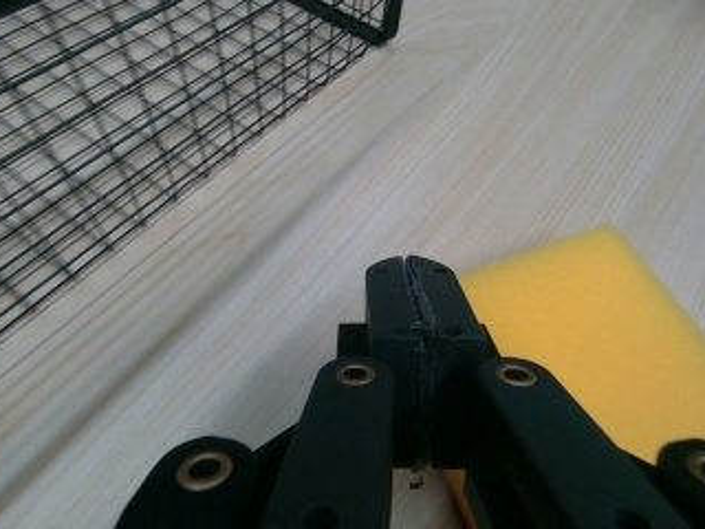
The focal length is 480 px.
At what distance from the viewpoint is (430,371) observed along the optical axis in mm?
78

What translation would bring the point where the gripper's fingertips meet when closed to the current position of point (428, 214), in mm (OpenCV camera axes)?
(14, -24, 55)

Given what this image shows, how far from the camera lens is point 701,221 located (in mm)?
175

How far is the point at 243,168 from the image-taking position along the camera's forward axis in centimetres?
17.2

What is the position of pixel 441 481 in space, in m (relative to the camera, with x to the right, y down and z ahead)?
(0.019, 0.047, 0.102)

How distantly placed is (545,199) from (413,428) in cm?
12.5

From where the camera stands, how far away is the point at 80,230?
6.03 inches

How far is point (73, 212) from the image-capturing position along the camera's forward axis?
0.157m

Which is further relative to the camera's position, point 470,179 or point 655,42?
point 655,42

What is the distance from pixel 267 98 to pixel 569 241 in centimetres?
12.7

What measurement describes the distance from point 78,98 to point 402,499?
0.181 m

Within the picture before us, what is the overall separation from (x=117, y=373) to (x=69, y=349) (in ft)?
0.053

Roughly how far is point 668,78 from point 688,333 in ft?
0.455

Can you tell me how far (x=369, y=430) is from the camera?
0.059 m

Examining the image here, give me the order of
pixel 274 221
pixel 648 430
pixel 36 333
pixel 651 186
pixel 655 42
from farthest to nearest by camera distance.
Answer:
pixel 655 42 > pixel 651 186 > pixel 274 221 > pixel 36 333 > pixel 648 430

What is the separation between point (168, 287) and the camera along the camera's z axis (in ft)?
0.478

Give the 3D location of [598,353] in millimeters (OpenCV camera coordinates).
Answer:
(67, 24, 128)

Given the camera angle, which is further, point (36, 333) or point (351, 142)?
point (351, 142)

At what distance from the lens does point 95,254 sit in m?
0.150

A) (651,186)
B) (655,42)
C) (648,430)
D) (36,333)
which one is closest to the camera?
(648,430)

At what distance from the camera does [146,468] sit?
12.0cm

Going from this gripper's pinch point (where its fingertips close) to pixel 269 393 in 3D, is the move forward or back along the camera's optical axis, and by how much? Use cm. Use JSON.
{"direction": "forward", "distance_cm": 1.9}

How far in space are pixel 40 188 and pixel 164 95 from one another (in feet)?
0.189

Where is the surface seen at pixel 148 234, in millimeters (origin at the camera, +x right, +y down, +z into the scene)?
(-66, -10, 155)

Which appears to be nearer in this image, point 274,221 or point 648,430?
point 648,430

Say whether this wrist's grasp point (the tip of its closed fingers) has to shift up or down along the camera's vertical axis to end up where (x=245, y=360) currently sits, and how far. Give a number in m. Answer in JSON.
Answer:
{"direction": "down", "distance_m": 0.021}

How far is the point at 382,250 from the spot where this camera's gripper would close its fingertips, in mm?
47
